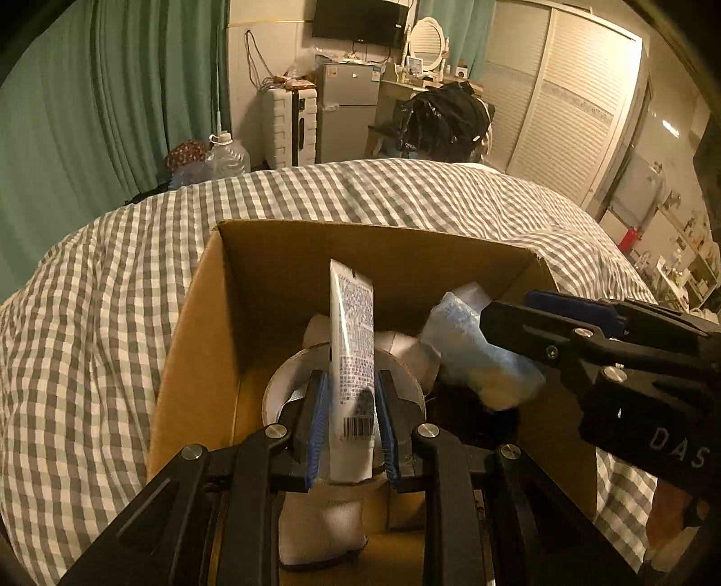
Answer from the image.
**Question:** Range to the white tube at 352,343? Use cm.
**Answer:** 13.0 cm

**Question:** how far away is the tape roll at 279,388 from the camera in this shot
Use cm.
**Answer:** 12.6 cm

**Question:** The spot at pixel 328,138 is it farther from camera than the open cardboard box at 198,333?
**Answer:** yep

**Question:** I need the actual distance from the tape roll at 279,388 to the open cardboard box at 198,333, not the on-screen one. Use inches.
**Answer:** 1.9 in

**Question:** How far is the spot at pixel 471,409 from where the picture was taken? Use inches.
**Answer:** 6.7 in

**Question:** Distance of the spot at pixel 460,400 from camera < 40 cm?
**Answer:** yep

